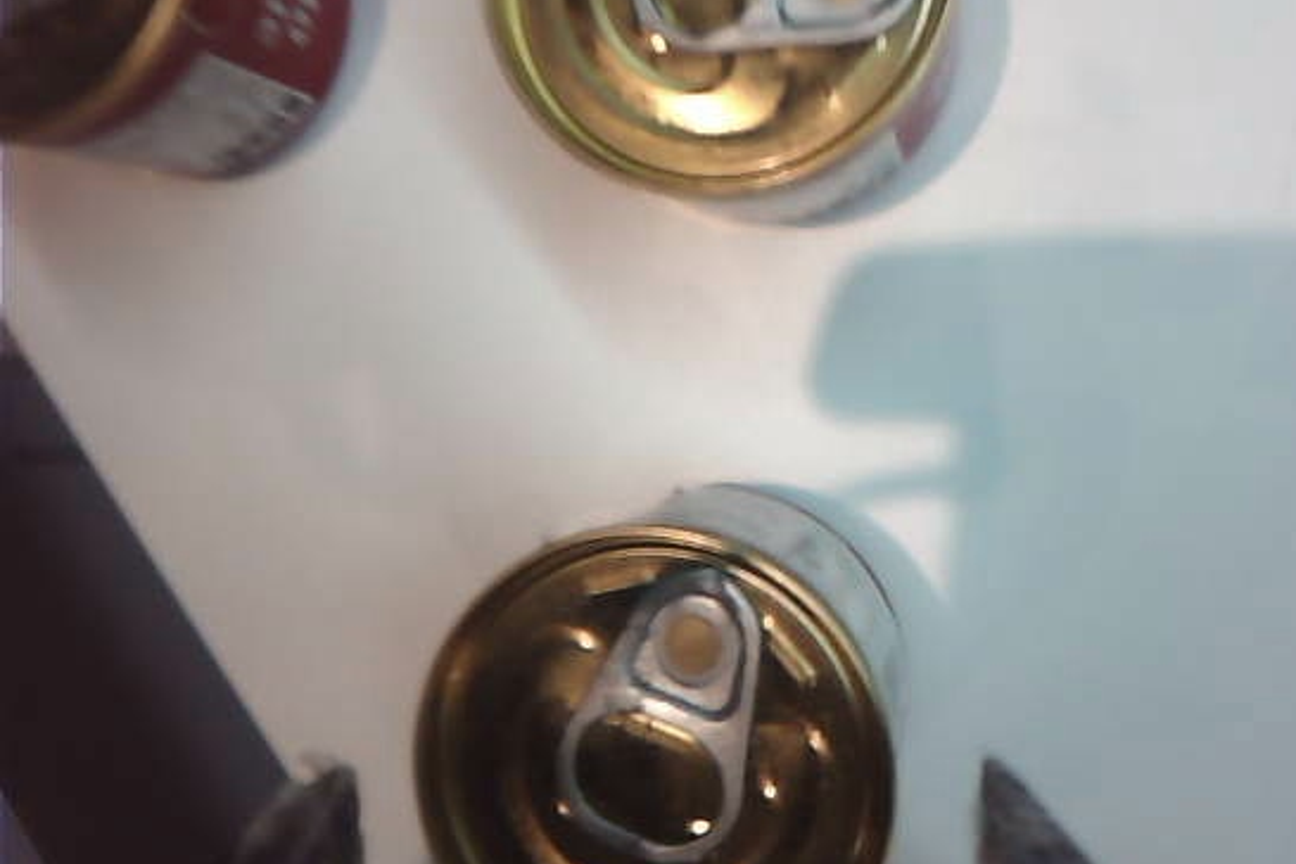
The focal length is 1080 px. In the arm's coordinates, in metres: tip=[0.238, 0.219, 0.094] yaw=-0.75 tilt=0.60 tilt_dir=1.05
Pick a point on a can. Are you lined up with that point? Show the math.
Can: pixel (658, 734)
Where the gripper would land if it went straight down: (729, 701)
Offset right in the picture ≈ -0.009 m
Offset up in the picture ≈ -0.004 m
Picture right, in the arm's axes = (cos(yaw), sin(yaw)) = (cos(-0.75), sin(-0.75)) = (0.732, -0.682)
Picture up, in the arm's axes = (-sin(yaw), cos(yaw)) = (0.682, 0.732)
Move = offset right * picture right + offset up * picture up = -0.009 * (0.732, -0.682) + (-0.004) * (0.682, 0.732) = (-0.009, 0.003) m
Goal = tip + move = (0.238, 0.219) + (-0.009, 0.003) = (0.229, 0.222) m
Distance to move = sqrt((-0.009)^2 + 0.003^2) = 0.009 m
Lined up (within 0.02 m)? 0.009 < 0.02, so yes
